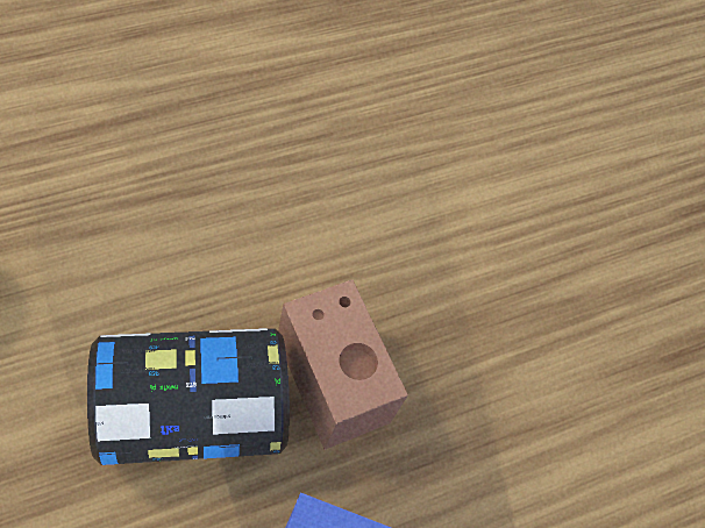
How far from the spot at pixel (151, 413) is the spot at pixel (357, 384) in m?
0.12 m.
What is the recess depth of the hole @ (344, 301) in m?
0.01 m.
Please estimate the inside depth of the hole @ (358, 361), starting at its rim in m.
0.01 m.
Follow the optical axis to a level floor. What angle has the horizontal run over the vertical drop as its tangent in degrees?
27 deg.
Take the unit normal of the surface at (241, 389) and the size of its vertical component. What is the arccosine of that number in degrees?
15 deg.
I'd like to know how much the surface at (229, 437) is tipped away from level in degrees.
60 deg.
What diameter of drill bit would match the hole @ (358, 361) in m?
0.02 m.
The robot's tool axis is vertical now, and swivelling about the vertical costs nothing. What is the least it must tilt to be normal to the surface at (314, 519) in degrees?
0 deg.
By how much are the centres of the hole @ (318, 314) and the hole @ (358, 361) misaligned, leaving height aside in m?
0.04 m.
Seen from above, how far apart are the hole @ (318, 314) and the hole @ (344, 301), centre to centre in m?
0.02 m.
